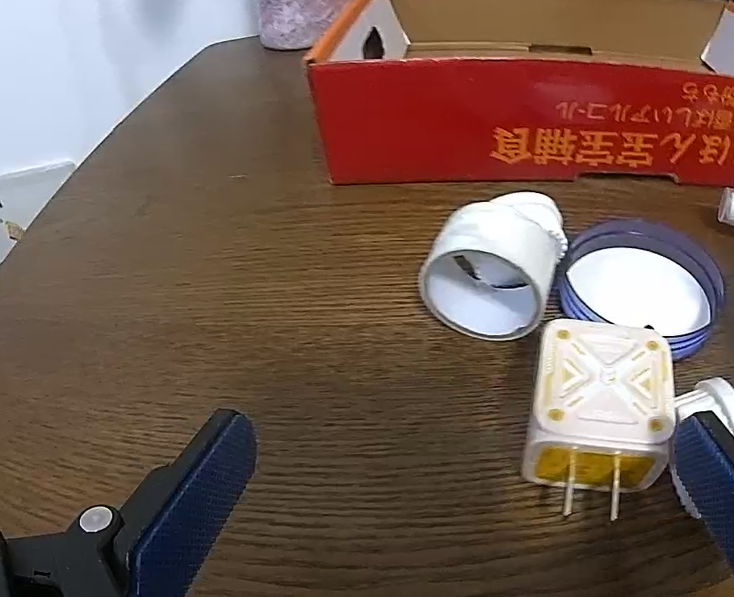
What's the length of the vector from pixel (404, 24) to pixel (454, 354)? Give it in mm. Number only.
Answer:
333
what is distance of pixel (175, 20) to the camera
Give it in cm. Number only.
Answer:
54.2
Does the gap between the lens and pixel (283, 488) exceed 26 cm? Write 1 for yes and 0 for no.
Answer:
0
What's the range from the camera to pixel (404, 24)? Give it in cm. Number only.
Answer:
38.8
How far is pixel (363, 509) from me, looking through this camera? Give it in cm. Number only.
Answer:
14.3
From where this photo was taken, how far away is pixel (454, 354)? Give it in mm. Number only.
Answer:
177
